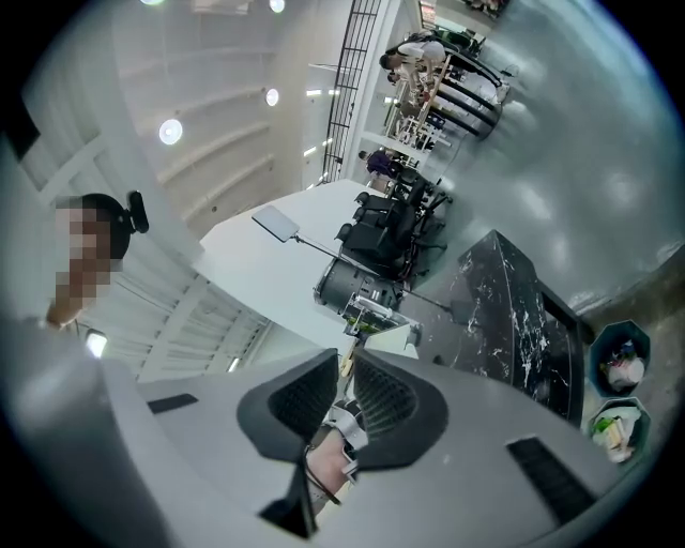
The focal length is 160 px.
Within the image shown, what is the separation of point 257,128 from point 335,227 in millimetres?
5577

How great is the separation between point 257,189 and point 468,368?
7785 millimetres

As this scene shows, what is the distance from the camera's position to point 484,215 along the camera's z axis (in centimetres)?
106.5

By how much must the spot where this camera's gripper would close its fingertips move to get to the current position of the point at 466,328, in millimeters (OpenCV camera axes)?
(217, 47, 130)

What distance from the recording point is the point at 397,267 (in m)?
2.258

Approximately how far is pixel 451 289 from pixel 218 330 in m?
3.850

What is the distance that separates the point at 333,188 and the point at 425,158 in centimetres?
341.0

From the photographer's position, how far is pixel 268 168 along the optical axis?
19.295 ft

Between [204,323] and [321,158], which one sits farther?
[321,158]

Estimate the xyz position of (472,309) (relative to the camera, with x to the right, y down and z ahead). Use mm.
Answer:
(224, 69, 240)

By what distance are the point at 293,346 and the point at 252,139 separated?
23.103 ft

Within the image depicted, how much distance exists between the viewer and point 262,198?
21.117 ft

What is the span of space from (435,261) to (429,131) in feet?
14.569

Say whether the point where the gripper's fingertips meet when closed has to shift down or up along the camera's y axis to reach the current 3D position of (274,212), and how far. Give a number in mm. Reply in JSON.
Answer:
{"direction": "up", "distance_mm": 634}

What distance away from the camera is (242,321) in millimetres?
3333

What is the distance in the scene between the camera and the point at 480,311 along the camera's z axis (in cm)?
22.0

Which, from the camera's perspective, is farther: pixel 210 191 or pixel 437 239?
pixel 210 191

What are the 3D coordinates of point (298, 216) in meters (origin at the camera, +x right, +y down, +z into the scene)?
(-0.918, -1.055, 3.032)

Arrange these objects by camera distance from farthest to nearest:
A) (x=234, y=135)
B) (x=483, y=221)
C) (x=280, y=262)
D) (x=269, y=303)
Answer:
(x=234, y=135) > (x=280, y=262) > (x=269, y=303) > (x=483, y=221)

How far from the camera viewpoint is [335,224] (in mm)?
2946

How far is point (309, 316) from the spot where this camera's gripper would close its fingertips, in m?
1.574

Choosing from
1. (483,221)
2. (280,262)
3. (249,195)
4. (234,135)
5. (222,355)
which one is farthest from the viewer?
(249,195)

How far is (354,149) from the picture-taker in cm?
489.6

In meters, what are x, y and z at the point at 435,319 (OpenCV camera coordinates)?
(0.211, 0.115, 0.346)

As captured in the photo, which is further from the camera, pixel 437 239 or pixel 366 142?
pixel 366 142

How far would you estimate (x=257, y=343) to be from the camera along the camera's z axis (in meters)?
3.744

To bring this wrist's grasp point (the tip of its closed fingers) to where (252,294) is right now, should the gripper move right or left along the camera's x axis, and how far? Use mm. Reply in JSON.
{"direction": "left", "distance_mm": 1021}
